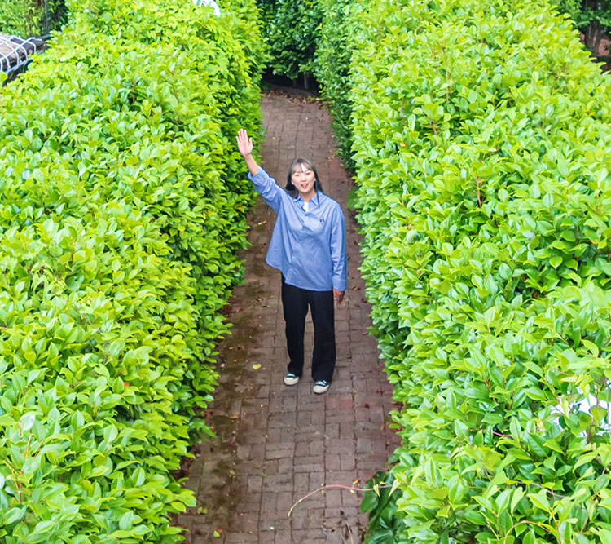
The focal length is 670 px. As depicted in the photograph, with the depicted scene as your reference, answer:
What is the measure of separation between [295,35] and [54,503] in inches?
464

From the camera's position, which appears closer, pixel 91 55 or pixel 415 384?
pixel 415 384

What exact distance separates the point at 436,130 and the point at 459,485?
10.2 ft

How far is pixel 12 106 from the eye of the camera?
5.40m

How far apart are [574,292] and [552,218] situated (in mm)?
580

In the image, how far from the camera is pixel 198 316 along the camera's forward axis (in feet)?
15.2

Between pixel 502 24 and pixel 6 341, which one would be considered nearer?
pixel 6 341

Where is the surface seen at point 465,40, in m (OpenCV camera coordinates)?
(1.42, -2.05, 5.94)

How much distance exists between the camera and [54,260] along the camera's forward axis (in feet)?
11.7

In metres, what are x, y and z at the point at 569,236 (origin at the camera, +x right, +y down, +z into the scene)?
(1.25, -0.17, 3.17)

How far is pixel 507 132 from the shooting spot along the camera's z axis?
4348 mm

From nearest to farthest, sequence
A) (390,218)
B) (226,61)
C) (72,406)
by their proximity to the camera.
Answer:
(72,406) → (390,218) → (226,61)

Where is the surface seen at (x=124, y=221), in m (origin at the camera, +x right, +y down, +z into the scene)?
(-1.08, -0.30, 3.98)

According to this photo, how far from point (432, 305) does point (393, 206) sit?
3.09 ft

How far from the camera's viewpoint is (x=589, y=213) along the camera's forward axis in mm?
3094

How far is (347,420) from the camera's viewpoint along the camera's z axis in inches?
231

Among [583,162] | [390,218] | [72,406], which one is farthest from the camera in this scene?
[390,218]

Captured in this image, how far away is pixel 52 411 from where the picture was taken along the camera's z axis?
2641 millimetres

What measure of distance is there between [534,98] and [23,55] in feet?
31.0

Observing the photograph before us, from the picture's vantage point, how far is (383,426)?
5.80m

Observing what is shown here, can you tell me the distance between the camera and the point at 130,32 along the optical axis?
727 centimetres

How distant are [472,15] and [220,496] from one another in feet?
18.2

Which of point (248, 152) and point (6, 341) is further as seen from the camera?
point (248, 152)
